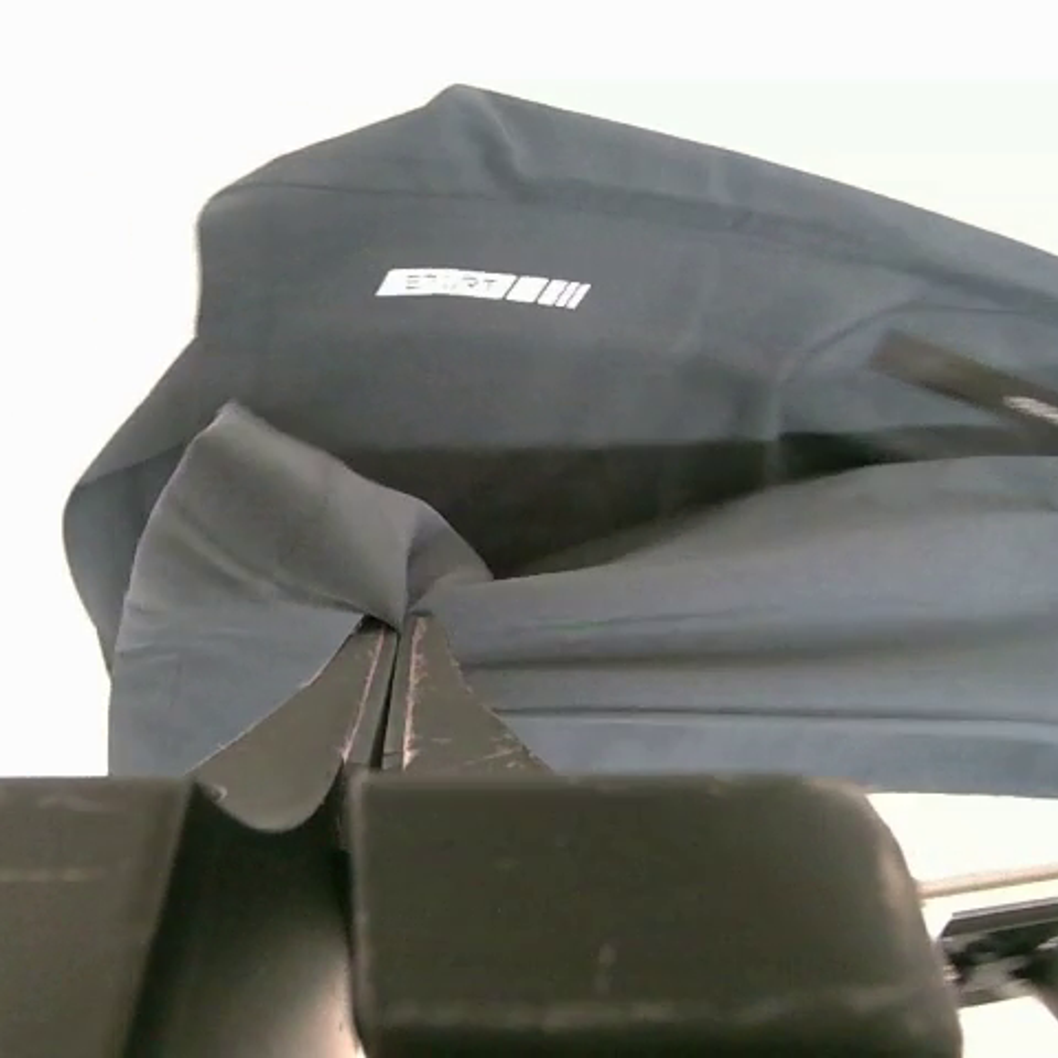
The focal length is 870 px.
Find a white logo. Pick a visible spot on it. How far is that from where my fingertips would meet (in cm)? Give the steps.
Where the fingertips would meet: at (401, 635), depth ≈ 14.9 cm
White logo: at (402, 281), depth ≈ 24.9 cm
Ahead = object depth - fingertip depth = 24.9 - 14.9 = 10.0 cm
Right of the fingertips ≈ -0.3 cm
Down from the fingertips ≈ -9.0 cm
Total distance = sqrt(ahead^2 + right^2 + down^2) = sqrt(10.0^2 + (-0.3)^2 + (-9.0)^2) = 13.5 cm
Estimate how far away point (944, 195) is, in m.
0.279
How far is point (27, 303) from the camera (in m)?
0.243
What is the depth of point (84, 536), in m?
0.279
